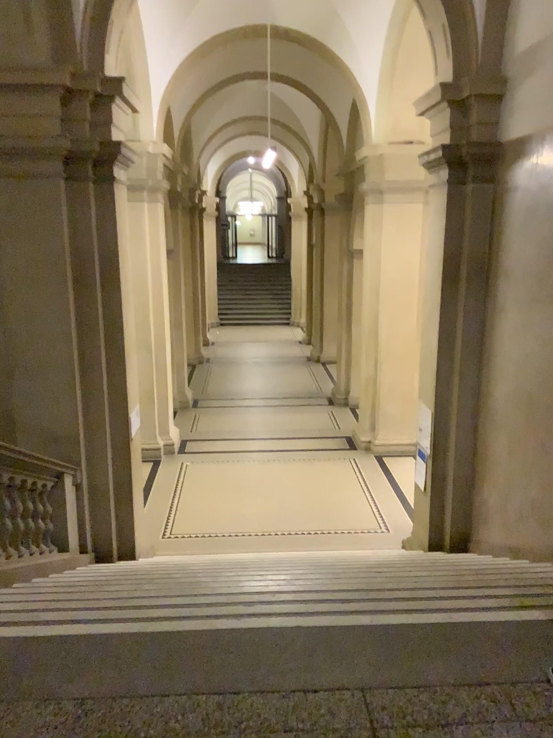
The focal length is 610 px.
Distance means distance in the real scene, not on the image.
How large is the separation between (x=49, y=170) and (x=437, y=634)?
4404 millimetres

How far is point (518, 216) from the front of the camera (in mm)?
4672

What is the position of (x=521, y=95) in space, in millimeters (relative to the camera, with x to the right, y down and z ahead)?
(1830, -1975, 4527)

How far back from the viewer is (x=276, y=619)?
2.06m

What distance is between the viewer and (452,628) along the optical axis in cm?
200

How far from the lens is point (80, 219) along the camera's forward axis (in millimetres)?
4973

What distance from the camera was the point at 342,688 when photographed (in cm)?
175

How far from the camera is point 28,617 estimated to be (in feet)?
6.85

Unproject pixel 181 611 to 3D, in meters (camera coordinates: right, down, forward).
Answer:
(-0.32, 0.86, 2.10)

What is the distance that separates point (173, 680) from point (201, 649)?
0.51 feet

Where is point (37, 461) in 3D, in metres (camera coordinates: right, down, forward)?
(-1.65, 0.69, 4.22)

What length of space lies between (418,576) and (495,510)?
2.21m

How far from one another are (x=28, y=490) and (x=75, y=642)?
2476 millimetres

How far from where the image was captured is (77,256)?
4969 millimetres

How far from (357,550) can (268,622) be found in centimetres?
311

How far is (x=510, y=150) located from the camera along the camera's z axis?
4.75 meters

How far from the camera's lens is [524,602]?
7.62 ft
